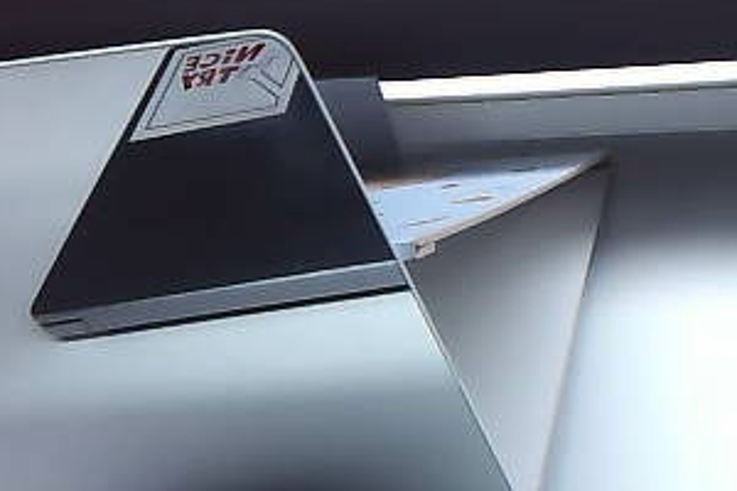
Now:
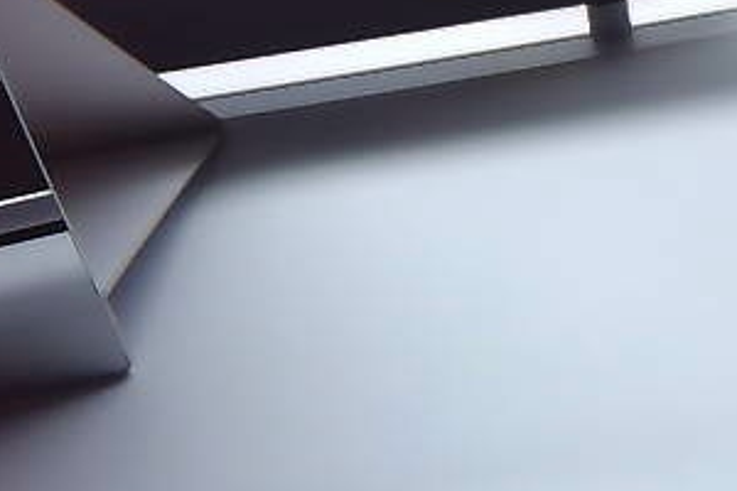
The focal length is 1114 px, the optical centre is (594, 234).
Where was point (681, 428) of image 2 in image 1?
out of view
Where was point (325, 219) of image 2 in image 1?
[736, 353]
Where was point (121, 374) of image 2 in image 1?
out of view
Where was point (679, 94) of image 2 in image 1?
out of view
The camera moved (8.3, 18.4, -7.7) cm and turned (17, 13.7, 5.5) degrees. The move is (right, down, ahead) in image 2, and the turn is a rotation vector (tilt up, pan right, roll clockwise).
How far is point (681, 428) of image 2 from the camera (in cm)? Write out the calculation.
Match in image 1: out of view, so can't triangulate
Depth by eye ≈ 34.0 cm
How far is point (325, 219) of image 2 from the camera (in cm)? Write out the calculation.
Match in image 1: (736, 353)
Lens distortion: small
Corrected for the turn = (736, 353) rotated by (-17, -13.7, -5.5) degrees = (496, 707)
Shift in y = 707 − 219 = 488 px
Pixels from centre = 707 − 234 = 473 px
Depth = (focal length × move down − pixels from centre × move ahead) / shift = (1114 × 18.4 − 473 × (-7.7)) / 488 = (20497.6 − (-3642.1)) / 488 = 24139.7 / 488 = 49.5 cm
